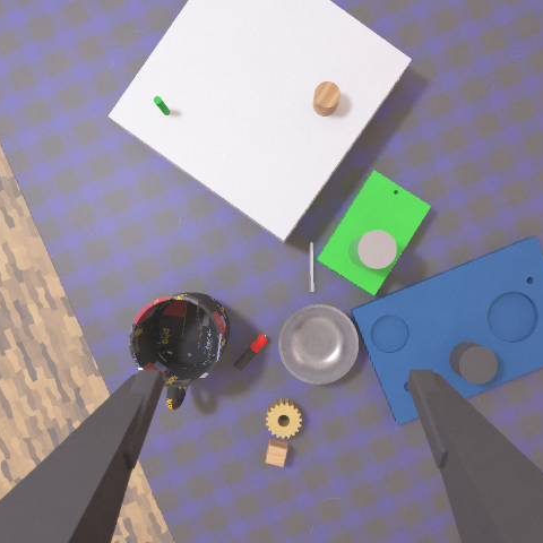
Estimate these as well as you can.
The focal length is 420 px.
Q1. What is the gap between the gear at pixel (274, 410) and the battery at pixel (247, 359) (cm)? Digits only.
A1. 4.7

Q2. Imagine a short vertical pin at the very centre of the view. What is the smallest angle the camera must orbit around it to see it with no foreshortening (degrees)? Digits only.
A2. 88

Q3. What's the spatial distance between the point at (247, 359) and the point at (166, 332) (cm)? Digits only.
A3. 8.8

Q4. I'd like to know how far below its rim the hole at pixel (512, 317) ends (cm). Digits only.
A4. 0.8

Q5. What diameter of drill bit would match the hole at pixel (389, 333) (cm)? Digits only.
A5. 4.0

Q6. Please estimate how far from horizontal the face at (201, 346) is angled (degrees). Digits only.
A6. 0

